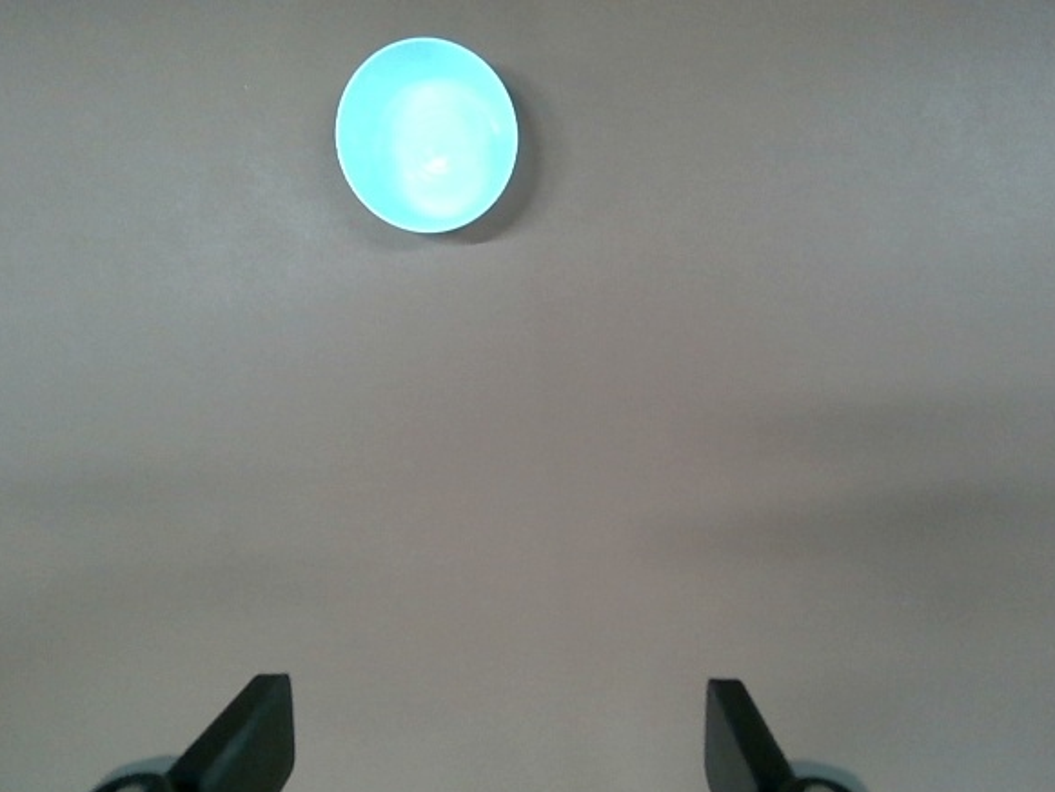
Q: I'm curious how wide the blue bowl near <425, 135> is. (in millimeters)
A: 120 mm
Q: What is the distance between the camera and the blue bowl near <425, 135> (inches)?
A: 19.2 in
